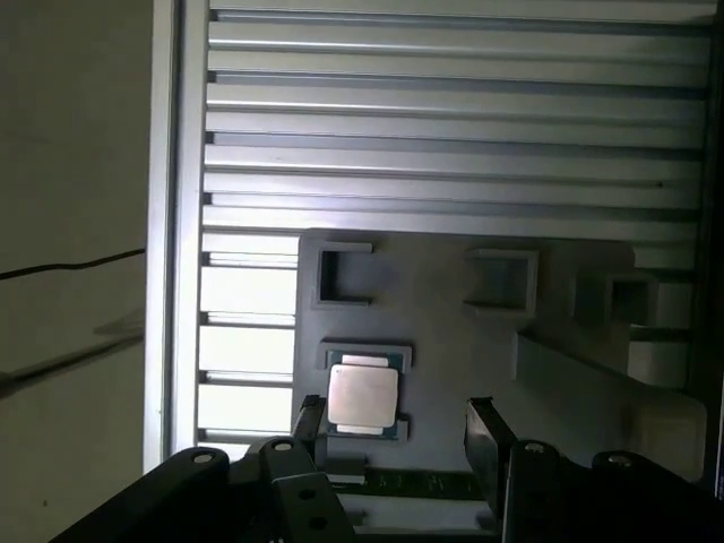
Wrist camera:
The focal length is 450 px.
Let me know the depth of the point at (145,60).
A. 3346 mm
B. 5844 mm
C. 1916 mm
D. 1097 mm
D
In the actual world, the point at (145,60) is how far from the point at (401,396)?
A. 668 mm
B. 2016 mm
C. 1161 mm
C
For this image, determine the depth of the point at (359,433).
A. 2157 mm
B. 284 mm
C. 1098 mm
D. 559 mm
B
Report the depth difference of the point at (401,396) with respect to the point at (324,477).
A. 51 mm
B. 79 mm
C. 194 mm
D. 124 mm
C
